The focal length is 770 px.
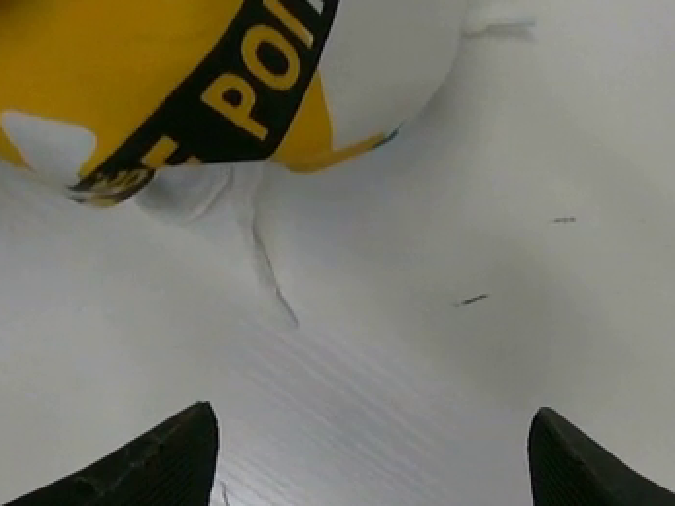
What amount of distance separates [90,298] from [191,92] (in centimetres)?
11.2

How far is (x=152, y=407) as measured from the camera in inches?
8.72

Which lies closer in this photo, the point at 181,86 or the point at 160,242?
the point at 181,86

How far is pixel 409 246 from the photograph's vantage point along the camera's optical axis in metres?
0.22

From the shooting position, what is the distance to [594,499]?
9.5cm

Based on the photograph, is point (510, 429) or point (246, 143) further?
point (510, 429)

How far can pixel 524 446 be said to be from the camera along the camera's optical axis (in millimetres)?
241

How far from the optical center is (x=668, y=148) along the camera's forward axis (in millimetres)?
226

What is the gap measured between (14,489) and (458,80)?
17.1 cm

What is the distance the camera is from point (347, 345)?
0.23 meters

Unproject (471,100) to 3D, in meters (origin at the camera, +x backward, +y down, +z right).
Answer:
(-0.215, -0.042, 0.038)

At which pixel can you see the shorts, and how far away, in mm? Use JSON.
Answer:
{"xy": [150, 0], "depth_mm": 111}

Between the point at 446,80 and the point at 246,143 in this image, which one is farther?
the point at 446,80

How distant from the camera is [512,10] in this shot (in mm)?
211

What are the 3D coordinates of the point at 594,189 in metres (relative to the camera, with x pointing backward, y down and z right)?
(-0.225, -0.019, 0.077)

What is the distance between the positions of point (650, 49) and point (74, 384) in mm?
189

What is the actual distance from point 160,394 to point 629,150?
0.15 metres

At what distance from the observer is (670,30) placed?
21.8 cm
